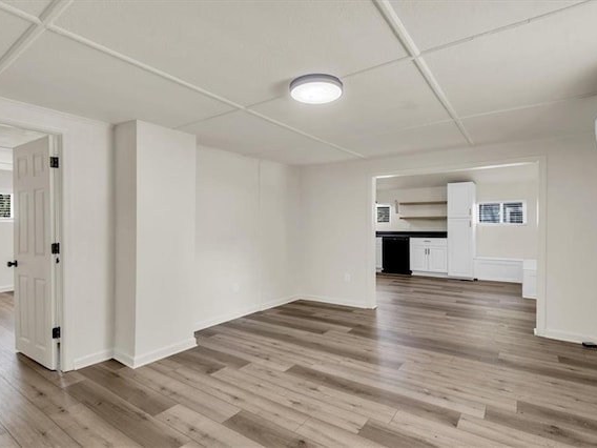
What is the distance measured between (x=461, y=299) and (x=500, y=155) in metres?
2.77

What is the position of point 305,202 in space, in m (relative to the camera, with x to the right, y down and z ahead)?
(0.12, -0.37, 5.75)

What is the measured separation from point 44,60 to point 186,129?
147 cm

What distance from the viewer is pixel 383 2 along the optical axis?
1.40 meters

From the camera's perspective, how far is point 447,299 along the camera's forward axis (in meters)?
5.77

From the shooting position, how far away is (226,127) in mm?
3257

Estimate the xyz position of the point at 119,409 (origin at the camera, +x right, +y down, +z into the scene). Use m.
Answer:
(-1.27, 1.32, 2.34)

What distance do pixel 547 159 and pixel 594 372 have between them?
87.2 inches

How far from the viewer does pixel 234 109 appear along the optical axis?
2.74 meters

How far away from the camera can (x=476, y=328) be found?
4.12 metres

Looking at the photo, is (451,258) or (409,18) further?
(451,258)

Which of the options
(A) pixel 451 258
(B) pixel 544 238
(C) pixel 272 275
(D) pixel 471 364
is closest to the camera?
(D) pixel 471 364

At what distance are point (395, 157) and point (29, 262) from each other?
451 cm

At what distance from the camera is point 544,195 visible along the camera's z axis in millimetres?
3756

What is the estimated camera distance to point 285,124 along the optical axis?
10.4ft

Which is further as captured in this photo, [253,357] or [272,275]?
[272,275]

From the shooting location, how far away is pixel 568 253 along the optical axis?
3648 mm

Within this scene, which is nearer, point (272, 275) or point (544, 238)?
point (544, 238)

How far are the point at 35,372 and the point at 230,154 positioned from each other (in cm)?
308

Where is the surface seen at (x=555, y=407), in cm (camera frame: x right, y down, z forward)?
(181, 129, 235)

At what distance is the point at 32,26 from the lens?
1.59 metres

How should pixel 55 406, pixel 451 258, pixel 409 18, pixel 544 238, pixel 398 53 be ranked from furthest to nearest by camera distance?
pixel 451 258 > pixel 544 238 > pixel 55 406 > pixel 398 53 > pixel 409 18

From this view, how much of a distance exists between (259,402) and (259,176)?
3.25 meters
